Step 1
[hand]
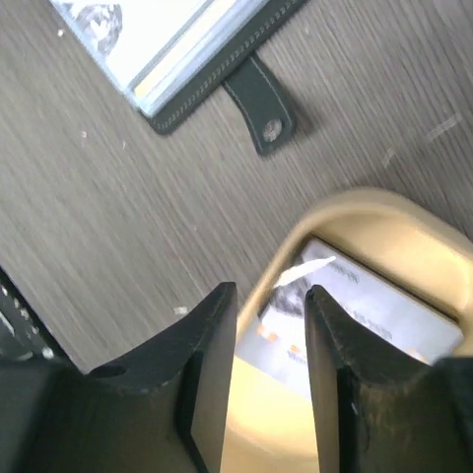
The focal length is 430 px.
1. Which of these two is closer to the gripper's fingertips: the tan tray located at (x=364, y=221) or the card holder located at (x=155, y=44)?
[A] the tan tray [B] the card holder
[A]
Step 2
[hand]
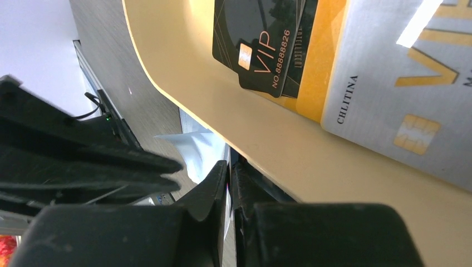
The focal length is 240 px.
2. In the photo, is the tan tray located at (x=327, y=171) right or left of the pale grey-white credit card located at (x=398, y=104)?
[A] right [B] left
[B]
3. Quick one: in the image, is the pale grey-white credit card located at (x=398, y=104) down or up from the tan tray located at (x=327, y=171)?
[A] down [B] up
[B]
